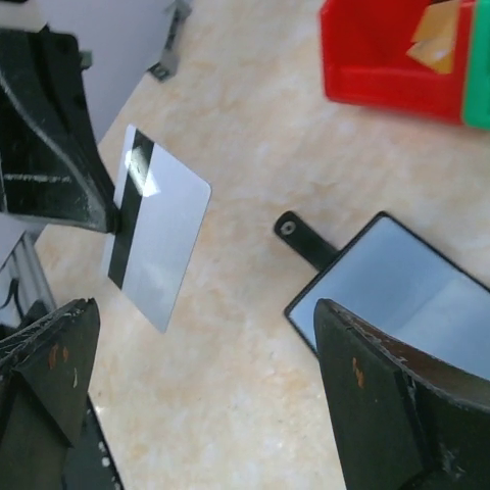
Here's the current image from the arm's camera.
Q: how much do we shift the wrist sideways to center the fingers on the thin card at (161, 193)
Use centimeters.
A: 1.8 cm left.
Q: Tool tip moves 3 cm along its heading. Still short of the thin card at (161, 193) afterwards?
A: Yep.
